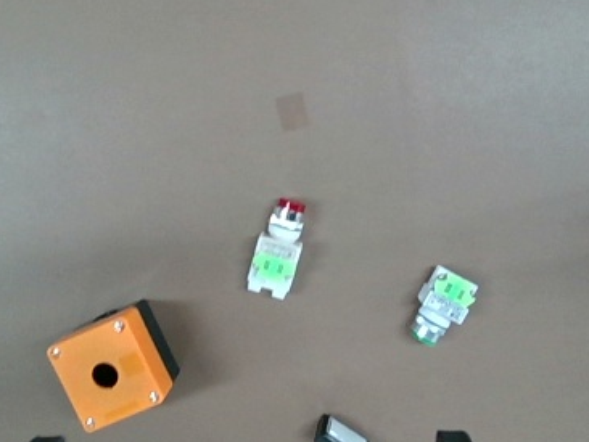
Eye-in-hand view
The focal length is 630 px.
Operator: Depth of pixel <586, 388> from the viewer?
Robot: 55.4 centimeters
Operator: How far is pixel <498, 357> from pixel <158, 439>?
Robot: 31.6 centimeters
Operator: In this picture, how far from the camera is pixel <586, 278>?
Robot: 54.1 centimeters
